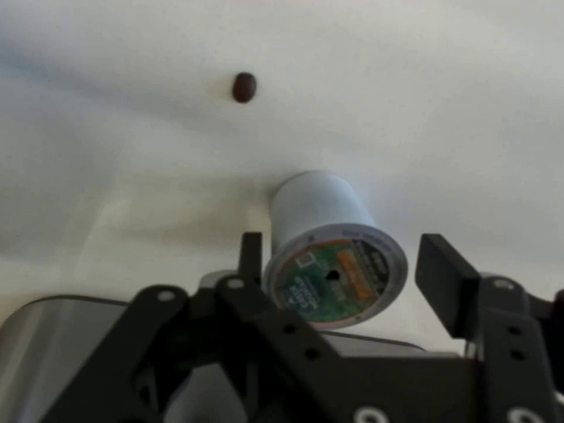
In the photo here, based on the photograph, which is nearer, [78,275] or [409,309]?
[78,275]

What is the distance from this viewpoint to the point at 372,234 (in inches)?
5.45

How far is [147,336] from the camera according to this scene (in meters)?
0.097

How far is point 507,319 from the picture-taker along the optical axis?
0.336ft

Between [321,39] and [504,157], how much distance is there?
0.301ft

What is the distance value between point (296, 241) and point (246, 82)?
0.058m

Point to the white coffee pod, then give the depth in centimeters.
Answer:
[316, 205], 15.1 centimeters

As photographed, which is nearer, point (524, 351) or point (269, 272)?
point (524, 351)

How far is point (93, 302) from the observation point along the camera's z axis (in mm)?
195

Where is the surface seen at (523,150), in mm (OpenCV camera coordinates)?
(97, -25, 179)

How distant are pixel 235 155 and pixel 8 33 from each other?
0.277 ft

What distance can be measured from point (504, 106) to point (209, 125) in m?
0.111

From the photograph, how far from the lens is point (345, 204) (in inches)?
5.98

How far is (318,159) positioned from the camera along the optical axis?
17.2cm

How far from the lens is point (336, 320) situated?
0.525ft

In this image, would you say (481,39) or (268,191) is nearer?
(481,39)

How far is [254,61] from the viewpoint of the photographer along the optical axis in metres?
0.147

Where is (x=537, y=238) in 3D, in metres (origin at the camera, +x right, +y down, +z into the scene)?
(0.119, 0.013, 0.208)
